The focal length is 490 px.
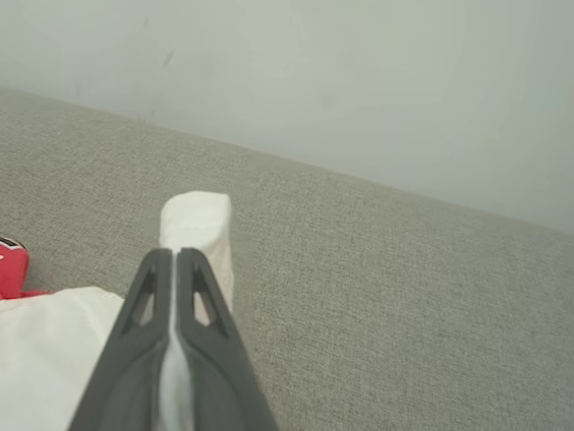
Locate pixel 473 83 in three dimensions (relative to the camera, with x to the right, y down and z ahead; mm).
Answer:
(170, -124, 489)

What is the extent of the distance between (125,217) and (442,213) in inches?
9.02

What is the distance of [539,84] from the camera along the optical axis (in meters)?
0.48

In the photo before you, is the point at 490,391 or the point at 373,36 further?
the point at 373,36

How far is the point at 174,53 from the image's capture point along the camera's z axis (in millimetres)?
512

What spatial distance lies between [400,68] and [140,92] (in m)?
0.28

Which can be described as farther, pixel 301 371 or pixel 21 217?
pixel 21 217

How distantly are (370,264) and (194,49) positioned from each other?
0.33 metres

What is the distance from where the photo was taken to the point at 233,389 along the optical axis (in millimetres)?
69

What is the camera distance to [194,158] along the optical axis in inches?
13.66

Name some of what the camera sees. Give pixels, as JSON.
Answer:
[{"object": "garment", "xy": [24, 391]}]

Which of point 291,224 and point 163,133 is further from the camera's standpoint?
point 163,133

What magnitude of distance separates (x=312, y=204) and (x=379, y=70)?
0.730 feet

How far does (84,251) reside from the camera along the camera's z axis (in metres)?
0.24

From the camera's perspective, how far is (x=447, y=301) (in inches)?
11.18

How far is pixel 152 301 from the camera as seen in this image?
0.09 metres

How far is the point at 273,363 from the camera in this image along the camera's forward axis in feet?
0.72

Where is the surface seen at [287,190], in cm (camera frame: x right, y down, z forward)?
(-0.1, -1.7, 34.0)
